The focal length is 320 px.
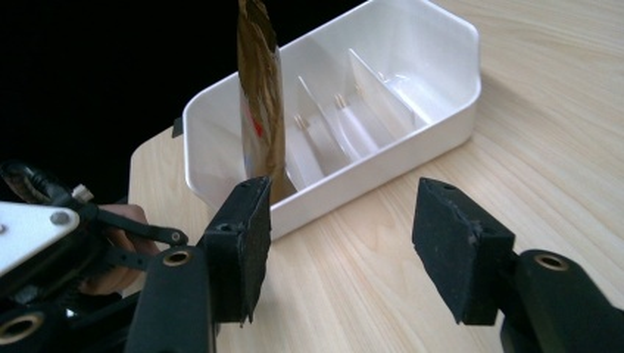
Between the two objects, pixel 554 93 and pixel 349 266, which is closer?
pixel 349 266

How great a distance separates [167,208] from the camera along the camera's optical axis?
0.38 meters

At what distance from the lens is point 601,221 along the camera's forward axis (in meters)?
0.20

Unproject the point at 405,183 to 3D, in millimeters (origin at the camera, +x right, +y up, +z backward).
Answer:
(81, -6, -275)

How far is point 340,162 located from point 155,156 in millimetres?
288

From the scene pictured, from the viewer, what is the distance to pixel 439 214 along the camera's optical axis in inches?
3.36

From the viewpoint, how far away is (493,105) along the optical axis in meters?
0.29

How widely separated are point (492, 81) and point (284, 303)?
0.28 m

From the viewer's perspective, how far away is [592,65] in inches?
10.99

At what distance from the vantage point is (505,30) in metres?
0.35

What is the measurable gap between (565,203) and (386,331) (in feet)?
0.50

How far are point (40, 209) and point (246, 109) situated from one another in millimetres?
131

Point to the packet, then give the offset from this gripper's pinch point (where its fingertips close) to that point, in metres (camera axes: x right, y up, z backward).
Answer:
(261, 111), offset (-0.043, 0.052, -0.108)

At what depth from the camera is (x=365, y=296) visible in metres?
0.23

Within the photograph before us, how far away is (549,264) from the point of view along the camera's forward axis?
66mm

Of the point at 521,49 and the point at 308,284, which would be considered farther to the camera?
the point at 521,49

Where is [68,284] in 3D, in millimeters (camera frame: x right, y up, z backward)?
(-146, -65, -191)

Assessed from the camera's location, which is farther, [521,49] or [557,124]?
[521,49]

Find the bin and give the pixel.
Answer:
(443, 111)
